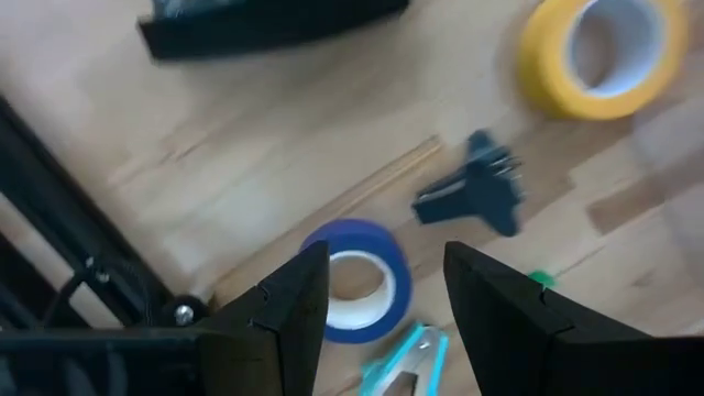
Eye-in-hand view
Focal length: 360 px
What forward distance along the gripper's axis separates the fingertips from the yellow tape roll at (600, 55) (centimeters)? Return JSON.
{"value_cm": 10.3}
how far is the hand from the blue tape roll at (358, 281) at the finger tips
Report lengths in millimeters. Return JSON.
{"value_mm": 102}
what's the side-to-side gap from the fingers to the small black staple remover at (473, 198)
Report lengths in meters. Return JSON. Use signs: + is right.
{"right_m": 0.042}
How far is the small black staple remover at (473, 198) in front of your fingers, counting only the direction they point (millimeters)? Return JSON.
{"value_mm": 52}
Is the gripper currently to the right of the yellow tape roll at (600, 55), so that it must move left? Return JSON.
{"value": false}
